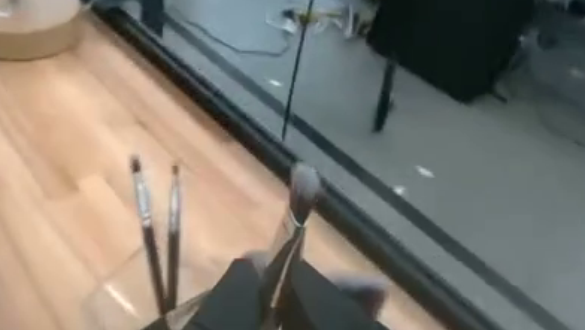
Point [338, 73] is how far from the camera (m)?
2.346
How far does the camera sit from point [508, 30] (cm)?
219.1
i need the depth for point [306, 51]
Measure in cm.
243.7
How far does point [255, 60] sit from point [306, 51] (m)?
0.287
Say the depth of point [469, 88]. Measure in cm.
235.6
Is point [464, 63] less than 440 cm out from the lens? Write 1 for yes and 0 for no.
1
